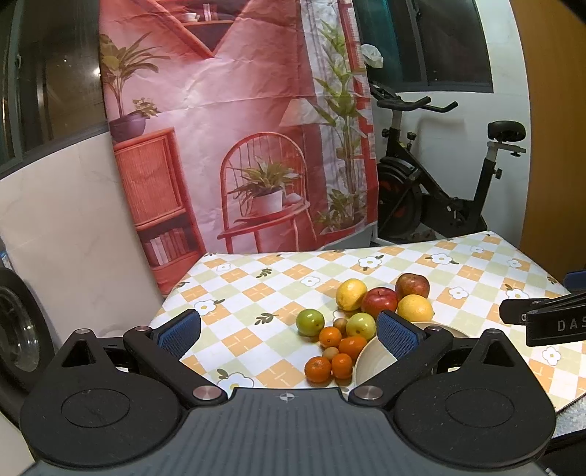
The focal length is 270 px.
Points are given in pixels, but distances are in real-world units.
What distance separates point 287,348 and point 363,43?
220.5 cm

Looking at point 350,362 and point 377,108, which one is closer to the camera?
point 350,362

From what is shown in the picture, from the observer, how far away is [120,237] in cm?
104.0

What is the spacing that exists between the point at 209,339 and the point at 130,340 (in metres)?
0.415

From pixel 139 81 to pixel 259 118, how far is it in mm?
480

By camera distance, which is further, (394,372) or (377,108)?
(377,108)

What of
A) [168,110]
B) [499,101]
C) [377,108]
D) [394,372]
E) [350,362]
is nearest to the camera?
[394,372]

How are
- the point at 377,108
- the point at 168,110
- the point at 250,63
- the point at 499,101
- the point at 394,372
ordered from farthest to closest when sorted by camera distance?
the point at 377,108
the point at 499,101
the point at 250,63
the point at 168,110
the point at 394,372

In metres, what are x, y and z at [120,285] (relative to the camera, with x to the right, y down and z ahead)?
(-0.769, 0.178, 1.085)

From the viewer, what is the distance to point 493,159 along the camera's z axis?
0.949 metres

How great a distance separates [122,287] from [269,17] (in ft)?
4.441

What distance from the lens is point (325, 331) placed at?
0.404m

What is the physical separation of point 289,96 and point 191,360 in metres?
1.027

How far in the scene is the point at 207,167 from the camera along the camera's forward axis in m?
0.914

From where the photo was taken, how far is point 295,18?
2.951 ft

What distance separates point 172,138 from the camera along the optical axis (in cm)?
80.6

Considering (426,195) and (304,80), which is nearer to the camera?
(304,80)

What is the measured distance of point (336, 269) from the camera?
62.7 cm

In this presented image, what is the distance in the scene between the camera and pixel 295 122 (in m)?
1.071

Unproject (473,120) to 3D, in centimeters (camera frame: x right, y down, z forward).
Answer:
(103.1, -70.2, 114.1)

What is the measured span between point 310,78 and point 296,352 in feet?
3.639

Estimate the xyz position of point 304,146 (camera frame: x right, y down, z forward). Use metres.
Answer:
(0.072, -0.437, 1.132)

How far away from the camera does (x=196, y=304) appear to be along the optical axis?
57.0 cm
